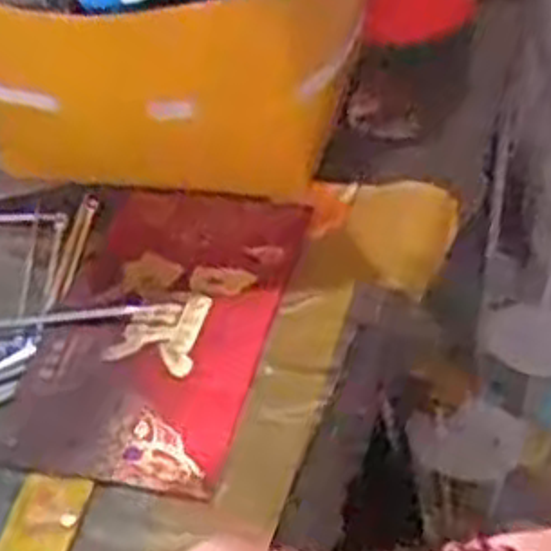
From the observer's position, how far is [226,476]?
1.306ft

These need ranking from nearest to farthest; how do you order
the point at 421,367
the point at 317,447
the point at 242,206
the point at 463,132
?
the point at 317,447 < the point at 242,206 < the point at 463,132 < the point at 421,367

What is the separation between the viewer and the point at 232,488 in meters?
0.394

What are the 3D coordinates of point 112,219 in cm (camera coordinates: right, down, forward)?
(-7.2, -2.5, 51.1)

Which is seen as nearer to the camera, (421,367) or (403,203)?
(403,203)

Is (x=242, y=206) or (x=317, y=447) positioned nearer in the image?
(x=317, y=447)

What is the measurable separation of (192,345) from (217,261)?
5.5 centimetres

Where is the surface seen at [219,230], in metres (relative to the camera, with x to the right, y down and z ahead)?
(-0.024, -0.019, 0.501)

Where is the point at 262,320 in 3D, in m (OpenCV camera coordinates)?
(-0.005, 0.018, 0.455)

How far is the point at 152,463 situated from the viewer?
0.403 metres

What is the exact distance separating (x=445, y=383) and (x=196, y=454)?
572 mm

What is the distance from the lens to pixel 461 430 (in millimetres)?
957

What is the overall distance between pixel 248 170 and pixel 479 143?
9.29 inches

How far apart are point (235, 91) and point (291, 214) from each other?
6.0 cm

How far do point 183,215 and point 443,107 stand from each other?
0.242m

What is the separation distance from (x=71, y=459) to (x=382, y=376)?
0.397 ft

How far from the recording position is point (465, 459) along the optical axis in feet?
3.129

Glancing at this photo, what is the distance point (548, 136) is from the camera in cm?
116.0

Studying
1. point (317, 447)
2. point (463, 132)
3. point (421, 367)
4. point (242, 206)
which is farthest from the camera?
point (421, 367)

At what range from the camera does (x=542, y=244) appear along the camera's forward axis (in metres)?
1.244

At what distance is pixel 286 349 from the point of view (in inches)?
17.45

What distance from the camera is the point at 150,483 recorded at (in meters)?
0.397
